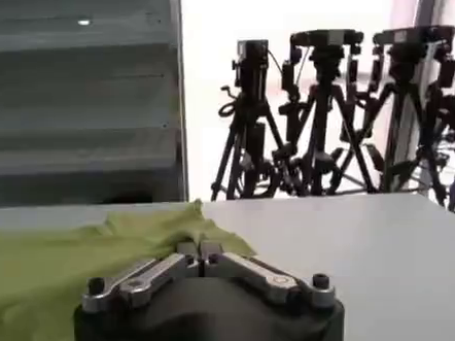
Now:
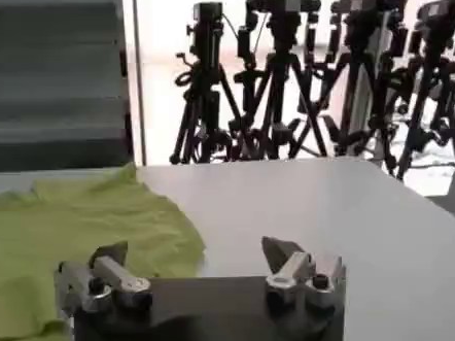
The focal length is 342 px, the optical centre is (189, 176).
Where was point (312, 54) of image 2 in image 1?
[355, 84]
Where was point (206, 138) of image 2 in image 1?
[251, 168]
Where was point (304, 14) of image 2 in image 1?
[347, 47]
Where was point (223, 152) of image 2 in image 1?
[267, 182]
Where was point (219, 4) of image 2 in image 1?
[266, 42]
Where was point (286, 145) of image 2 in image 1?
[329, 174]
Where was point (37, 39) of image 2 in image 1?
[91, 75]
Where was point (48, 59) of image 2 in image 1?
[100, 93]
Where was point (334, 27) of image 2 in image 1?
[376, 57]
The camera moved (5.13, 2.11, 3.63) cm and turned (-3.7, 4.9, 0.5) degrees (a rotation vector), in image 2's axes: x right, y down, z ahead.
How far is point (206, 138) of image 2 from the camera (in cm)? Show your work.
Same point in image 1: (251, 168)
Lens distortion: small
With the camera's turn undone = (251, 168) rotated by (3.7, -4.9, -0.5) degrees = (221, 146)
Parallax in x = 221 - 206 = 15 px
Pixels from centre = 221 - 189 = 32 px
Depth = (focal length * move right - pixels from centre * move ahead) / parallax = (342 * 5.13 - 32 * 3.63) / 15 = (1754.46 - 116.16) / 15 = 1638.3 / 15 = 109.2 cm
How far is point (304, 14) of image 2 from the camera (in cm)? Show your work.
Same point in image 1: (347, 47)
Lens distortion: small
With the camera's turn undone = (347, 47) rotated by (3.7, -4.9, -0.5) degrees = (315, 25)
Parallax in x = 315 - 304 = 11 px
Pixels from centre = 315 - 189 = 126 px
Depth = (focal length * move right - pixels from centre * move ahead) / parallax = (342 * 5.13 - 126 * 3.63) / 11 = (1754.46 - 457.38) / 11 = 1297.08 / 11 = 117.9 cm
